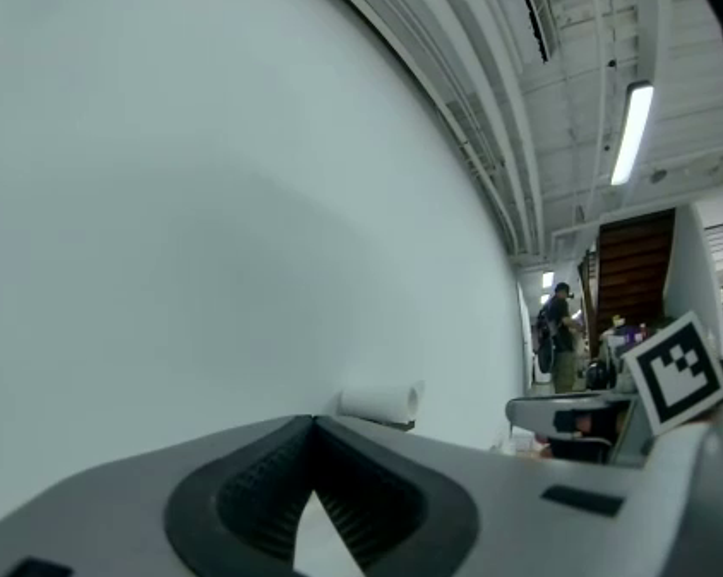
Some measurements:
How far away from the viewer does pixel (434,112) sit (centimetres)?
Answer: I'd say 149.9 centimetres.
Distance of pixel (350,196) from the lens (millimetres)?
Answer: It's roughly 479 millimetres from the lens.
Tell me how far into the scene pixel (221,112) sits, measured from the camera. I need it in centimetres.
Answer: Roughly 26.9 centimetres.
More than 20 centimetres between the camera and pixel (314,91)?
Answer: Yes.
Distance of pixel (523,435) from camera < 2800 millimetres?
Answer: Yes.
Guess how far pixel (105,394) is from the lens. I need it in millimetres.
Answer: Depth: 137 millimetres.
